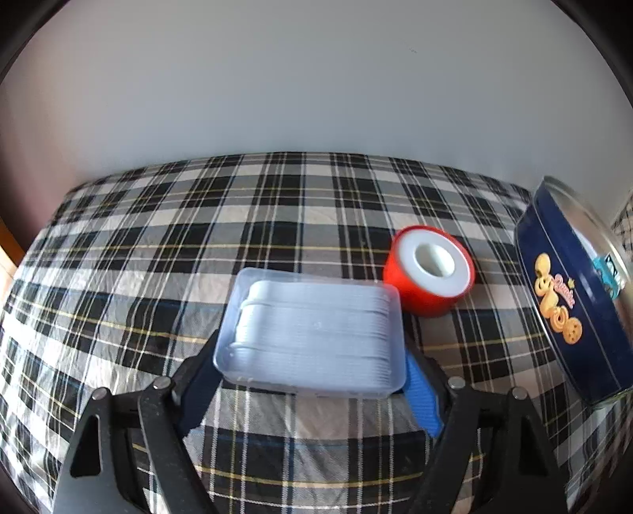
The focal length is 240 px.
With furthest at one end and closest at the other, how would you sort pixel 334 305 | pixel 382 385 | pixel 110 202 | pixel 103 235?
pixel 110 202, pixel 103 235, pixel 334 305, pixel 382 385

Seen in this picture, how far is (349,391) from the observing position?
8.4 cm

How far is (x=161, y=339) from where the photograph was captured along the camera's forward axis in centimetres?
11.6

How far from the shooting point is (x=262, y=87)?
0.19 m

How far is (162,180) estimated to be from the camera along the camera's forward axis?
221 mm

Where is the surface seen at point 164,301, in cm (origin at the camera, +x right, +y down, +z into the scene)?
(-9.1, 1.9, 13.2)

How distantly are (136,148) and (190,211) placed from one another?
0.17m

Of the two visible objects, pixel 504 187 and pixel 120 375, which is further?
pixel 504 187

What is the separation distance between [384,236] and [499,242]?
0.12m

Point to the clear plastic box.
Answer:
(315, 334)

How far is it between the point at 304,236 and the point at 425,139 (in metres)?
0.21

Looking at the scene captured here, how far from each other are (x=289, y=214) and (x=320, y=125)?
12.9 centimetres

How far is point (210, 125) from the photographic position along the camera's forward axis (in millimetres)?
221

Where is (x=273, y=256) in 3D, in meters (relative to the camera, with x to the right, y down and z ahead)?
(-0.023, -0.010, 0.156)

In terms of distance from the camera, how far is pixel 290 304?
0.11 meters

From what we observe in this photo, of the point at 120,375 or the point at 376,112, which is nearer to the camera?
the point at 120,375

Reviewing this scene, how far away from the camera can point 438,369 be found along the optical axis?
7.8 cm

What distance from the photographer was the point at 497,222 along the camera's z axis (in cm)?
19.2
